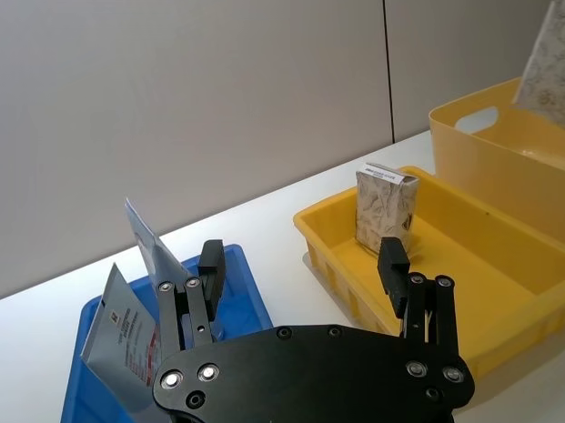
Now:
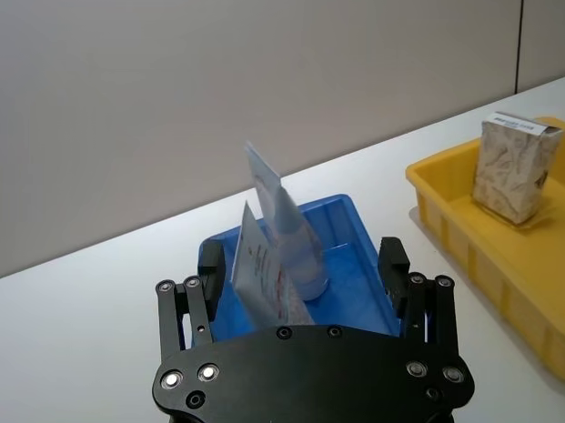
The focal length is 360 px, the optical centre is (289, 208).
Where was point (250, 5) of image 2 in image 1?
[136, 59]
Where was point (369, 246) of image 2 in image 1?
[257, 297]
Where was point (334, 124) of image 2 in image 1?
[230, 173]
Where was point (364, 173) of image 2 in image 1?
[261, 220]
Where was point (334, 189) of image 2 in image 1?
[231, 237]
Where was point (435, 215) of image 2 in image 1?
[322, 259]
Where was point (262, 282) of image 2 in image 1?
[128, 350]
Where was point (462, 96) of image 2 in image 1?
[348, 146]
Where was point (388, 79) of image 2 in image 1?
[280, 131]
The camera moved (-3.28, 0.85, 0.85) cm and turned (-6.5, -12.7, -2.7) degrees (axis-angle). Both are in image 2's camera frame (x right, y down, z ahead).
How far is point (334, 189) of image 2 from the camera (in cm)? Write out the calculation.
Same point in image 1: (231, 237)
Lens distortion: small
Without the rotation = (231, 237) rotated by (6.5, 12.7, 2.7) degrees = (311, 195)
Parallax in x = 311 − 334 = -23 px
Pixels from centre = 311 − 289 = 22 px
Depth = (focal length × move right − pixels from centre × move ahead) ÷ parallax = (360 × (-3.28) − 22 × 0.85) ÷ (-23) = (-1180.8 − 18.7) ÷ (-23) = -1199.5 ÷ (-23) = 52.2 cm
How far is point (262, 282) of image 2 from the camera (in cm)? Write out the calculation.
Same point in image 1: (128, 350)
Lens distortion: small
Without the rotation = (128, 350) rotated by (6.5, 12.7, 2.7) degrees = (215, 291)
Parallax in x = 215 − 262 = -47 px
Pixels from centre = 215 − 289 = -74 px
Depth = (focal length × move right − pixels from centre × move ahead) ÷ parallax = (360 × (-3.28) − (-74) × 0.85) ÷ (-47) = (-1180.8 − (-62.9)) ÷ (-47) = -1117.9 ÷ (-47) = 23.8 cm
